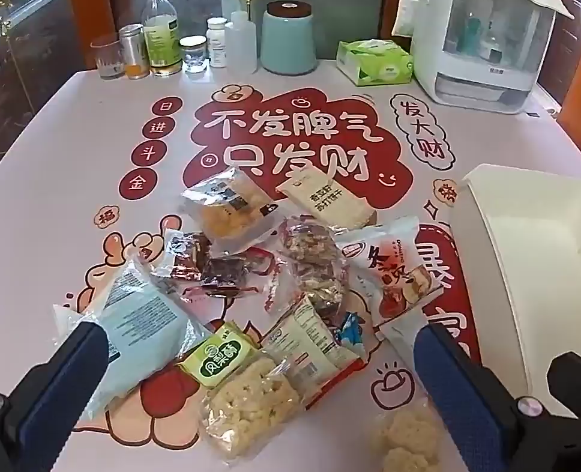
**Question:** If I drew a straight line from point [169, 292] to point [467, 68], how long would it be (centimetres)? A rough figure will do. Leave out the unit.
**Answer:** 61

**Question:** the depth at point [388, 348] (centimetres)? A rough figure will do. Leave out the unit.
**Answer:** 35

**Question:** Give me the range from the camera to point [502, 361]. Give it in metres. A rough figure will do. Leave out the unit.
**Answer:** 0.29

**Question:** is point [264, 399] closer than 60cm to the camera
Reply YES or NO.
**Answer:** YES

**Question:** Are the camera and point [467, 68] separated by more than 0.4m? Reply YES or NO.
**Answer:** YES

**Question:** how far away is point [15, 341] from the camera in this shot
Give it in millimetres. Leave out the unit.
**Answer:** 317

